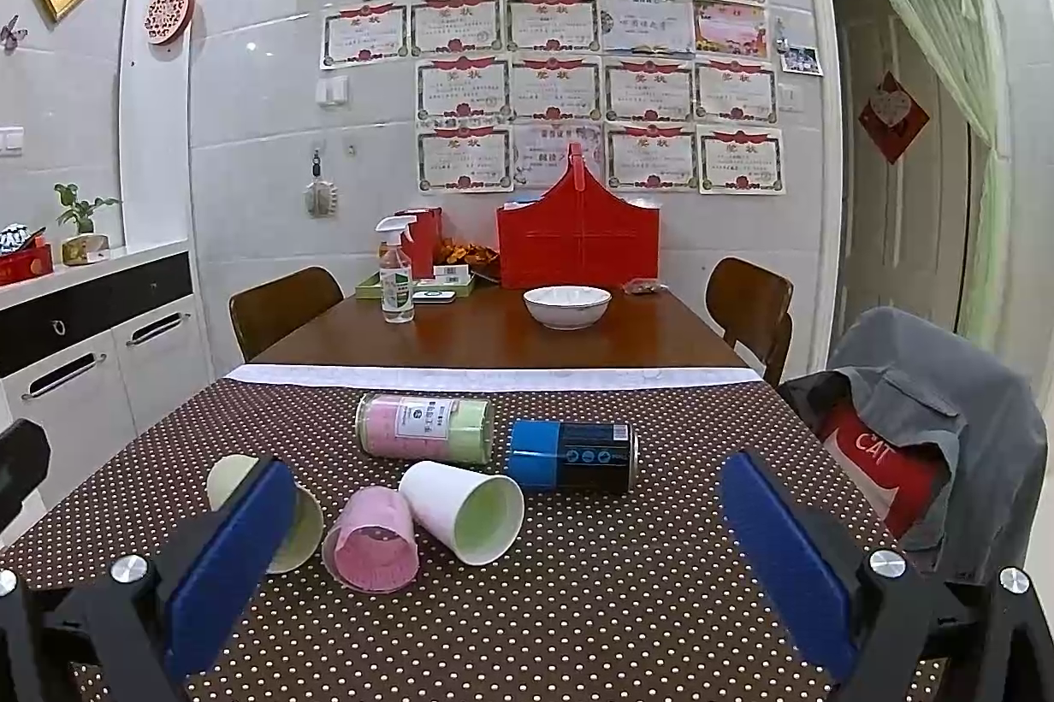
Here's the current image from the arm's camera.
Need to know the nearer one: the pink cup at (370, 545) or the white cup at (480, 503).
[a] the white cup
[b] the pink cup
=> [b] the pink cup
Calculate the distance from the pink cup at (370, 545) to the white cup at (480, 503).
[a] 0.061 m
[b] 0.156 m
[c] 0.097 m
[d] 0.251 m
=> [c] 0.097 m
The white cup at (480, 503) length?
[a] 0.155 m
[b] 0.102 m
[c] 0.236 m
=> [b] 0.102 m
